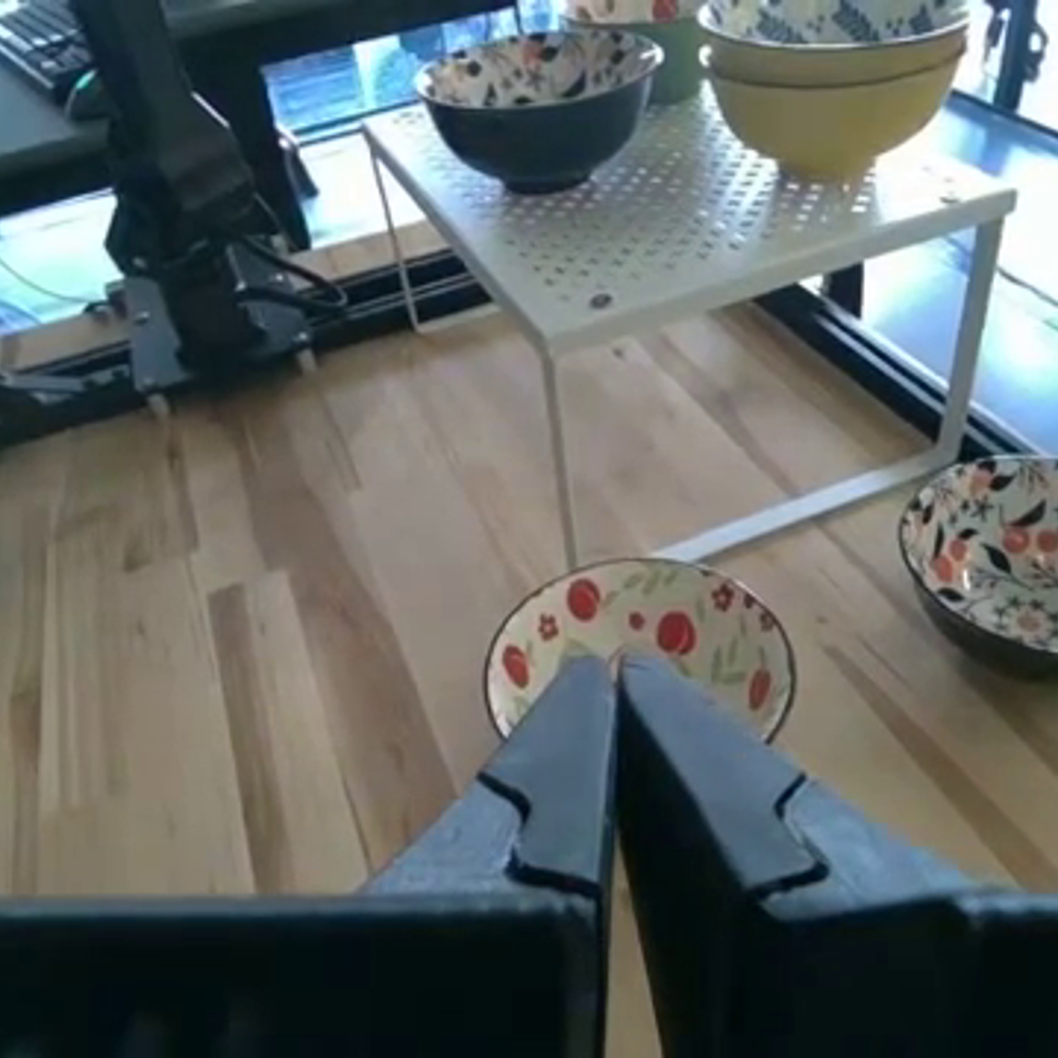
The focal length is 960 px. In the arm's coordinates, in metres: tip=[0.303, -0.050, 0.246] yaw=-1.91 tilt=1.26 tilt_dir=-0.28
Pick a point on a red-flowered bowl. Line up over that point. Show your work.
Red-flowered bowl: at (665, 606)
Spot straight below the gripper: below the image
Gap right in the image ≈ 0.014 m
Gap up in the image ≈ 0.233 m
Image right, in the arm's axes = (cos(yaw), sin(yaw)) = (cos(-1.91), sin(-1.91)) = (-0.333, -0.943)
Image up, in the arm's axes = (-sin(yaw), cos(yaw)) = (0.943, -0.333)
Move = gap right × image right + gap up × image up = 0.014 × (-0.333, -0.943) + 0.233 × (0.943, -0.333) = (0.215, -0.091) m
Target = tip + move = (0.303, -0.050) + (0.215, -0.091) = (0.518, -0.141) m
Length of the move = √(0.215² + (-0.091)²) = 0.233 m
Lined up before moving (within 0.02 m)? 0.233 ≥ 0.02, so no
